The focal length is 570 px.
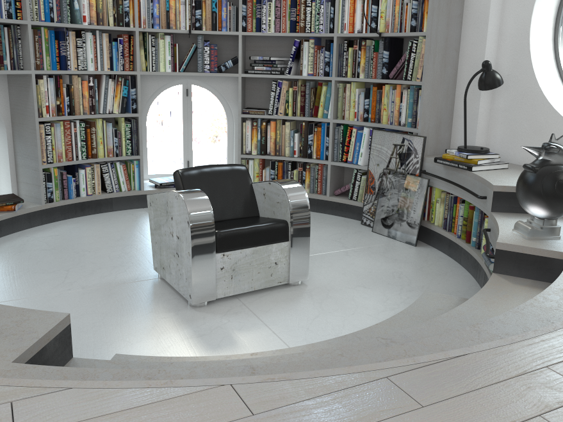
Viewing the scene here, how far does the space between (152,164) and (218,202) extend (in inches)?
1082

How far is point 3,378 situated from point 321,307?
2.26 m

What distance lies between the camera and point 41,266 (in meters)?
3.92

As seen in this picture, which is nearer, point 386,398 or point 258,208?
point 386,398

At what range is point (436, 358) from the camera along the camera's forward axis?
4.71 feet

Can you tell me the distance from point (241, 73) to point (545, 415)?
15.0 ft

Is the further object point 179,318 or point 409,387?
point 179,318

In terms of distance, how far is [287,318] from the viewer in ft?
10.6

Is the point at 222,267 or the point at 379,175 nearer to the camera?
the point at 222,267

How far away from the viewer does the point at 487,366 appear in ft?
4.60

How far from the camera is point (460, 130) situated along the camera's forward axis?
4.62 meters

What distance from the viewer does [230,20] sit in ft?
17.2

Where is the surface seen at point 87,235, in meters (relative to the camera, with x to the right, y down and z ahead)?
(-1.56, 0.20, 4.59)

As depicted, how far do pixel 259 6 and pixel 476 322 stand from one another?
12.4 feet

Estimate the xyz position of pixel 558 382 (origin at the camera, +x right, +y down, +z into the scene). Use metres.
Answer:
(0.65, 0.41, 1.34)

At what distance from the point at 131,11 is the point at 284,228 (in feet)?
9.02

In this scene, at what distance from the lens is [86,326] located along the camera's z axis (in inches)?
121

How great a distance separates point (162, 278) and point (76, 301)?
22.6 inches

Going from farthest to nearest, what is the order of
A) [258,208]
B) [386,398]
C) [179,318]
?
[258,208] → [179,318] → [386,398]

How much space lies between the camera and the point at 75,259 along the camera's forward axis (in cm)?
407

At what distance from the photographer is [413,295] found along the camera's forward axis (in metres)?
3.58

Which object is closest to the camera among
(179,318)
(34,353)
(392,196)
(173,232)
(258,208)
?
(34,353)

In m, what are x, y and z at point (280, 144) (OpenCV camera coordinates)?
(-0.01, -0.64, 5.48)
